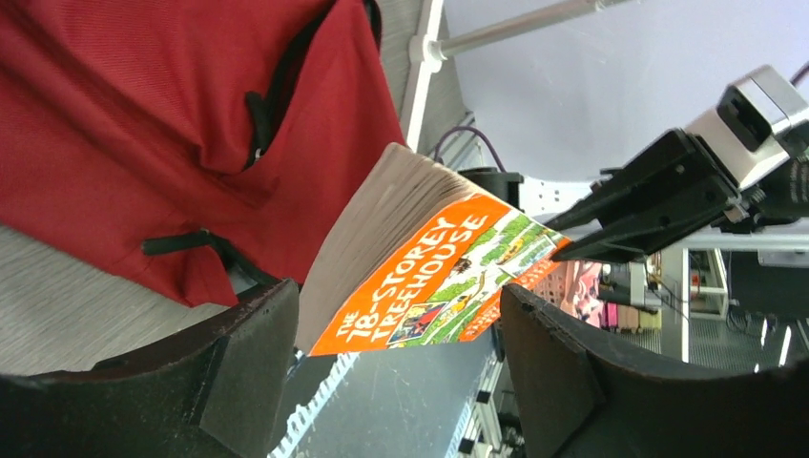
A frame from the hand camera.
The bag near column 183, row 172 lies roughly 0.18m from the fingertips.
